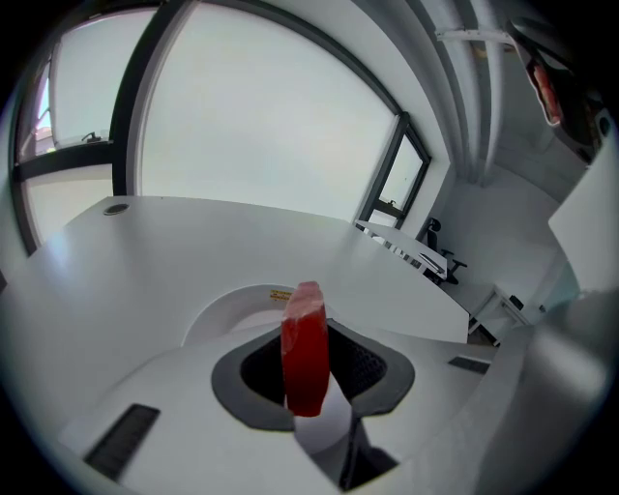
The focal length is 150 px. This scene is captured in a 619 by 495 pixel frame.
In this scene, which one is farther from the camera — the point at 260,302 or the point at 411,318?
the point at 411,318

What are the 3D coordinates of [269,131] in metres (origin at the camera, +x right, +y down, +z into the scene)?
(-0.203, -0.619, 0.620)

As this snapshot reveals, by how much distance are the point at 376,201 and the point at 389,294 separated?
1215mm

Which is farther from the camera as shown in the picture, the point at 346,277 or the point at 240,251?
the point at 346,277

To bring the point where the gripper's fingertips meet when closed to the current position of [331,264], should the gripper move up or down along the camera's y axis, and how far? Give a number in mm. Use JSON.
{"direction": "up", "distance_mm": 24}

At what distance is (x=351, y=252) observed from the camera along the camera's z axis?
1.251ft

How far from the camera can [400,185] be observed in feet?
4.64

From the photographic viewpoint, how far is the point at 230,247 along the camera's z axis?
0.24 meters

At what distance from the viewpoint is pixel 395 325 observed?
7.66 inches

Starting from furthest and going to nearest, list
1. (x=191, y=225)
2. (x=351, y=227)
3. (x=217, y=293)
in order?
1. (x=351, y=227)
2. (x=191, y=225)
3. (x=217, y=293)

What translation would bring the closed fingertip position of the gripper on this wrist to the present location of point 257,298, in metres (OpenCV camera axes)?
(-0.065, 0.000, 0.044)

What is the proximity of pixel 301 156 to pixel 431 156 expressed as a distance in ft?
5.81

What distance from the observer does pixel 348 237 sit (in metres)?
0.49

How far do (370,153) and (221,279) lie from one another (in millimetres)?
1340

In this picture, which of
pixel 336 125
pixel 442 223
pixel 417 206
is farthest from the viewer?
pixel 442 223

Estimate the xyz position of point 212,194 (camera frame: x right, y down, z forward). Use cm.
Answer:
(-50.4, -29.2, 65.9)

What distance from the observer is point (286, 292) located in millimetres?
167

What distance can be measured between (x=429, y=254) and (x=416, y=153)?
1276 mm

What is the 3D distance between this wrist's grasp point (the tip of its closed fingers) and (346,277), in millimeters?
173

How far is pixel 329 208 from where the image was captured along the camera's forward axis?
3.720ft

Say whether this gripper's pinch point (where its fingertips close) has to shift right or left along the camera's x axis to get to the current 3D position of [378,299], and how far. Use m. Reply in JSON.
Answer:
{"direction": "right", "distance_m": 0.118}

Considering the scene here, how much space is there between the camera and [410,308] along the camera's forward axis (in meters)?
0.24

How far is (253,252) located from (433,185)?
2169 mm

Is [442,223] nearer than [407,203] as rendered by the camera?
No

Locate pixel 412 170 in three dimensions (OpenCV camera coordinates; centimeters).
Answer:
(121.6, -93.6, 137.8)

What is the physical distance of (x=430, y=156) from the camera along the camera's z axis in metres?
1.32

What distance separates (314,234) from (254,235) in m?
0.17
